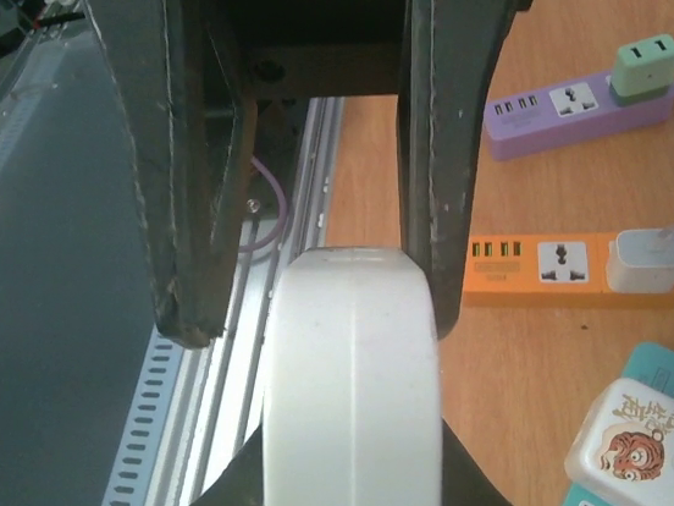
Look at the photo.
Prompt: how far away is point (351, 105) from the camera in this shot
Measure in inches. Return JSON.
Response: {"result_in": 21.3}

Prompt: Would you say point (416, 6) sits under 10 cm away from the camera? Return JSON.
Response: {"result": true}

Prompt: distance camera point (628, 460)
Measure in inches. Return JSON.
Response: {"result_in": 9.1}

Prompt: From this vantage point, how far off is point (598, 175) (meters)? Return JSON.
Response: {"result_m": 0.409}

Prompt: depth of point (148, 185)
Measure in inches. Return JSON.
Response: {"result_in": 2.8}

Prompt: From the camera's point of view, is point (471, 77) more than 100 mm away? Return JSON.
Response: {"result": false}

